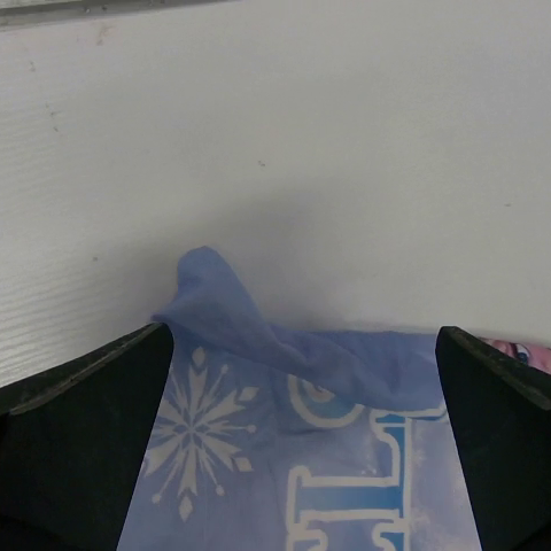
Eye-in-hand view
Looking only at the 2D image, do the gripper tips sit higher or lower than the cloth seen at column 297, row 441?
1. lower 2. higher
2. higher

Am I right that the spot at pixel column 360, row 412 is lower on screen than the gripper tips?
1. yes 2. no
1. yes

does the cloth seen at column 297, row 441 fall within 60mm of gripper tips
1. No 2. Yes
1. No

